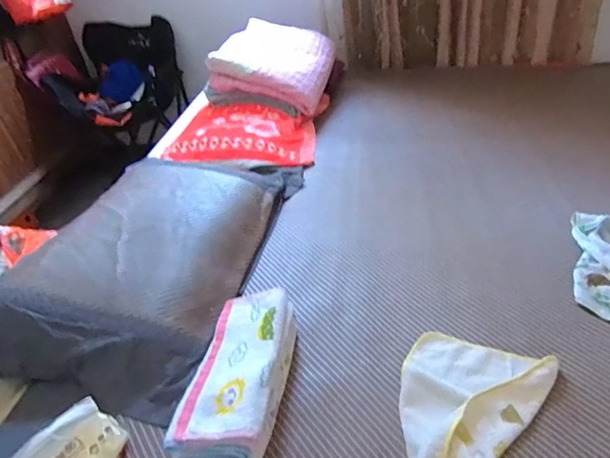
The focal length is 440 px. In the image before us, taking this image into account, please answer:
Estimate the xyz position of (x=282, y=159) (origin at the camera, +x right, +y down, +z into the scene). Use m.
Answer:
(-0.057, -0.196, 1.234)

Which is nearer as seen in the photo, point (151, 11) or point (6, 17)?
point (6, 17)

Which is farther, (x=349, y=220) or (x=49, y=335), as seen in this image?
(x=349, y=220)

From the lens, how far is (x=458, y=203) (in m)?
1.02

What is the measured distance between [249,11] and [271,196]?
1.23m

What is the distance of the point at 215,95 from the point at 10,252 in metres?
0.76

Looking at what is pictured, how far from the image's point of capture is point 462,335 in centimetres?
73.9

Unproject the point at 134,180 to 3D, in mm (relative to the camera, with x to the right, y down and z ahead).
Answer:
(-378, -109, 1032)

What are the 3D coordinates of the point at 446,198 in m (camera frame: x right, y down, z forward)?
(0.352, -0.075, 1.041)

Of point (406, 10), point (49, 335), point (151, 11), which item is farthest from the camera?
point (151, 11)

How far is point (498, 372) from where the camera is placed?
0.66 meters

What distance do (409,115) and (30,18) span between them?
1.40 m

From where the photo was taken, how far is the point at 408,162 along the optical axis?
1.22 meters

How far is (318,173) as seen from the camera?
47.58 inches

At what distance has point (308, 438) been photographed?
625 mm

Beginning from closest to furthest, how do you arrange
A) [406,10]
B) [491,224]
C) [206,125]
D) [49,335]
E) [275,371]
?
1. [275,371]
2. [49,335]
3. [491,224]
4. [206,125]
5. [406,10]

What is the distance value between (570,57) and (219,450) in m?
2.00

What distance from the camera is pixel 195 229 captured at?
0.89 meters

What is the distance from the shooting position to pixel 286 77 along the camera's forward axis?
1.41 m

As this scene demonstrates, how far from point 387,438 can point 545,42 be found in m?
1.79

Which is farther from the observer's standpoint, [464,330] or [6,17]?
[6,17]

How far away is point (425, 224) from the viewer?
975 mm

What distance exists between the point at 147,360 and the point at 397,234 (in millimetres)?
545
